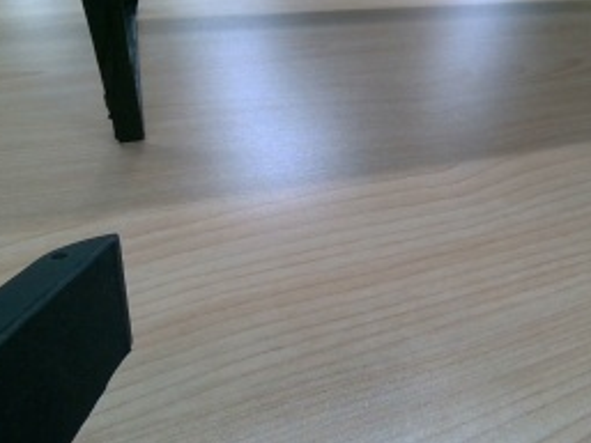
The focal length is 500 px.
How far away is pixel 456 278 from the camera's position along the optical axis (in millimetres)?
184

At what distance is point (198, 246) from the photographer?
19.5cm

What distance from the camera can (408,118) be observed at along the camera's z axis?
0.282 m

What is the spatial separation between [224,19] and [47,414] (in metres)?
0.382

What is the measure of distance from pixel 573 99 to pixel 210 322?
0.273m

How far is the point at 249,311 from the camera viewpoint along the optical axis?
0.561ft

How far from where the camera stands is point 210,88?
303 millimetres

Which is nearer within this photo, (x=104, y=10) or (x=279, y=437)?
(x=279, y=437)

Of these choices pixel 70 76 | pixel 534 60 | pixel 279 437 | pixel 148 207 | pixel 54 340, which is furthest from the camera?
pixel 534 60

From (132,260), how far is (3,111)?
0.148 metres

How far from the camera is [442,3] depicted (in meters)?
0.454

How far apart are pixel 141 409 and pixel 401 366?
7.7 cm

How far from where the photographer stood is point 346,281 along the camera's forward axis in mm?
182

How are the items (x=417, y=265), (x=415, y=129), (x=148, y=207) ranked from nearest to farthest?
1. (x=417, y=265)
2. (x=148, y=207)
3. (x=415, y=129)

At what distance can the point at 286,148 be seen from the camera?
0.253 meters

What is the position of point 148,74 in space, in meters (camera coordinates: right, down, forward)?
(-0.091, -0.091, 0.316)

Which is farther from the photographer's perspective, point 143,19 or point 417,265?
point 143,19

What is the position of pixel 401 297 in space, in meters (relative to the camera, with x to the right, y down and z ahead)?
(0.038, 0.027, 0.177)

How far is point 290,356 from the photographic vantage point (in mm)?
156

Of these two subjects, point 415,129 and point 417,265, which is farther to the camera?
point 415,129

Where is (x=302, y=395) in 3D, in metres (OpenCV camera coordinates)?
(0.002, 0.051, 0.146)

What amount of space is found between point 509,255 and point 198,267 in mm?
121
